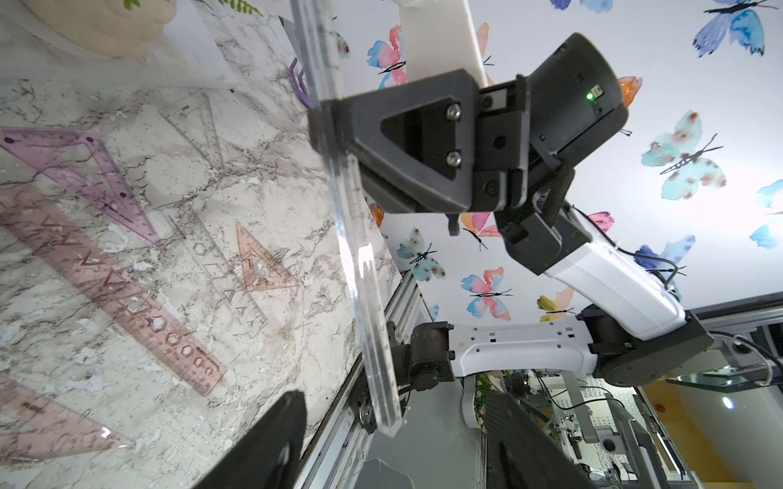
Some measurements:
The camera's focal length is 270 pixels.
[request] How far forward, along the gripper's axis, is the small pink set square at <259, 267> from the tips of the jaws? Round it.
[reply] 0.25 m
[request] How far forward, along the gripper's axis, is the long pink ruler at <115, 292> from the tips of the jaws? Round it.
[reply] 0.13 m
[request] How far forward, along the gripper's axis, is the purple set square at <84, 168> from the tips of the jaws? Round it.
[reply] 0.18 m
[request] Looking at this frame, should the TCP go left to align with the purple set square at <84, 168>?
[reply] yes
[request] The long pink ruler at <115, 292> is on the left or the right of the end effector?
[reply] left
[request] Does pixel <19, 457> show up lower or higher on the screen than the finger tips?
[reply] lower
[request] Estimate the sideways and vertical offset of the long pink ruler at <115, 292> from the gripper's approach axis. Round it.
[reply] left by 0.23 m, then down by 0.05 m
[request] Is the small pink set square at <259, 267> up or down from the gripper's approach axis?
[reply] down
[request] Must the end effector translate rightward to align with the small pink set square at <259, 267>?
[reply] no
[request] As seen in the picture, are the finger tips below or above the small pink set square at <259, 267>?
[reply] below
